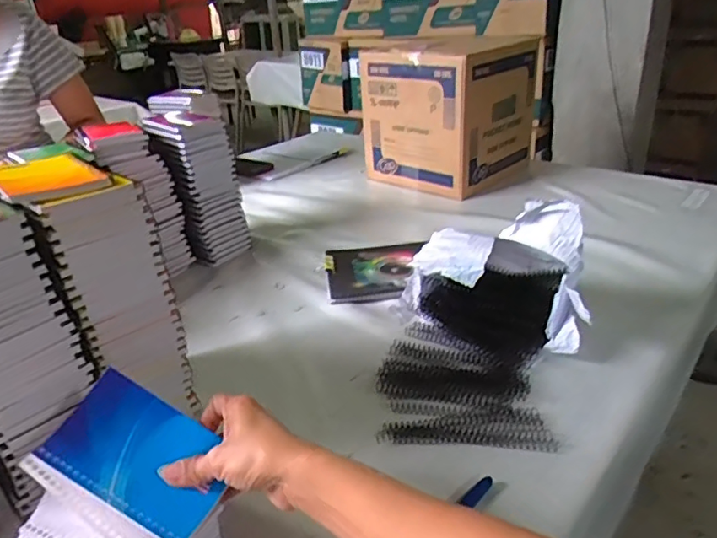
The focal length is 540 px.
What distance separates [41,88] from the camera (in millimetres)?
1133

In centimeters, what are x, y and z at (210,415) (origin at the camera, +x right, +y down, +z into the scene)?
(-11.6, 11.4, 42.5)

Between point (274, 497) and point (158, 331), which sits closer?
point (274, 497)

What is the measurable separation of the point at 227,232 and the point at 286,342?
0.299 m

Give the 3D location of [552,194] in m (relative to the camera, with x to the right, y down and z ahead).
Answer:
(0.401, -0.154, 1.121)

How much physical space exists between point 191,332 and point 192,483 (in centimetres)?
38.0

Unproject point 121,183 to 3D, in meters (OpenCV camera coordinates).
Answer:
(-0.211, -0.076, 0.485)

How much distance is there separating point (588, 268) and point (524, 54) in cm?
46.3

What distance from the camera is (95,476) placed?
386 millimetres

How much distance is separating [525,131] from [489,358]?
2.263 feet

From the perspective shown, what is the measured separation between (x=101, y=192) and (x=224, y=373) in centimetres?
27.9

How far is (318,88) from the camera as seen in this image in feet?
7.125

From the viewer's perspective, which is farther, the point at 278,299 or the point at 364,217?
the point at 364,217

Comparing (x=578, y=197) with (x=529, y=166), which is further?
(x=529, y=166)

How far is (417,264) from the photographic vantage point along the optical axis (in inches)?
26.53

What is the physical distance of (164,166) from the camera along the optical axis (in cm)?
85.5

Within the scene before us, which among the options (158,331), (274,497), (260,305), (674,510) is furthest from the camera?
(674,510)

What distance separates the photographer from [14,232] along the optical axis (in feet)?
1.387

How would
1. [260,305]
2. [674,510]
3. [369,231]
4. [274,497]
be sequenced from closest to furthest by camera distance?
[274,497] < [260,305] < [369,231] < [674,510]

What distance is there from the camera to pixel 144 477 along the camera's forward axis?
390 millimetres

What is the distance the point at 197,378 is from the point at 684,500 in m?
1.226

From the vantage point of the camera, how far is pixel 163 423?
1.343 ft

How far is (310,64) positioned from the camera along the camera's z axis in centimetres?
211.9
